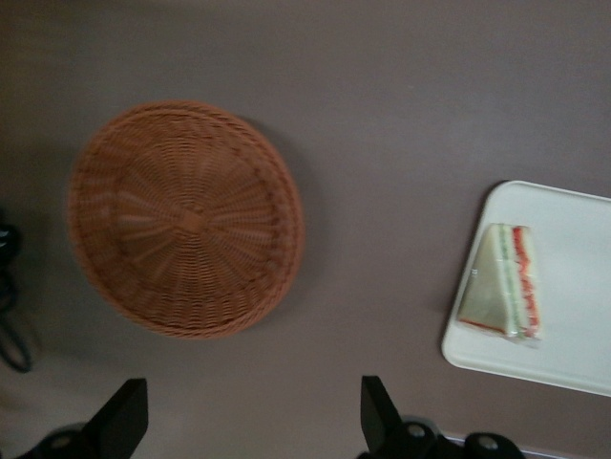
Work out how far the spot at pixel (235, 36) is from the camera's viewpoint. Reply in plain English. The distance from the camera to the spot at pixel (235, 36) is 44.5 cm.
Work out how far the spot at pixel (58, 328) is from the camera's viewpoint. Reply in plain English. The distance from the camera to the spot at pixel (58, 328) is 54.7 cm.
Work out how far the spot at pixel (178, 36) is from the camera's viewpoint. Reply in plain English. The distance from the camera to the spot at pixel (178, 36) is 44.9 cm.
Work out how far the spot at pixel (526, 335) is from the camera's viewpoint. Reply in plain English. The distance from the camera to the spot at pixel (526, 335) is 39.2 cm.
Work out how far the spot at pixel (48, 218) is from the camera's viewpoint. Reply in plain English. The distance from the camera to the spot at pixel (48, 218) is 51.0 cm.
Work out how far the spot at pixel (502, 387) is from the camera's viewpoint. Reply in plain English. The distance from the camera to the spot at pixel (502, 387) is 52.9 cm.
